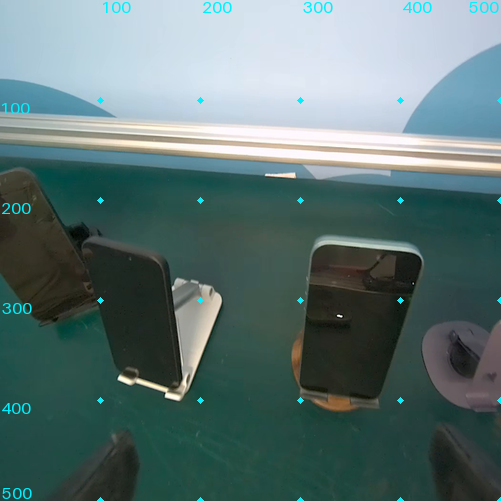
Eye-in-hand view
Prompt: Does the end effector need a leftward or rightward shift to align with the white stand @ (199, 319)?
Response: left

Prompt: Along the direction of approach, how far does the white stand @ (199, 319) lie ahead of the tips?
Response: 23.0 centimeters

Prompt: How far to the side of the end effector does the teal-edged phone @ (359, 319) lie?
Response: right: 6.1 centimeters

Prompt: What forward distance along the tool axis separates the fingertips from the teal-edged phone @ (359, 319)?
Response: 12.5 centimeters

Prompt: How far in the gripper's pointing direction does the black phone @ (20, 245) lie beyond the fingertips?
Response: 23.1 centimeters

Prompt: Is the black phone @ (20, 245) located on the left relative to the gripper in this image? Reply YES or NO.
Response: YES

